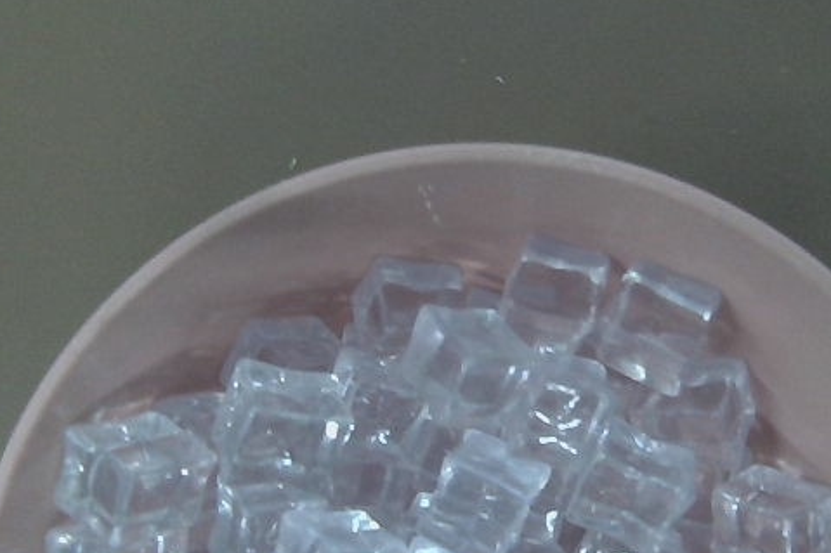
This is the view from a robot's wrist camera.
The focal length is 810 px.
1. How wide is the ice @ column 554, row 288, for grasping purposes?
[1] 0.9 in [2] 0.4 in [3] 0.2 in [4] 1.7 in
1
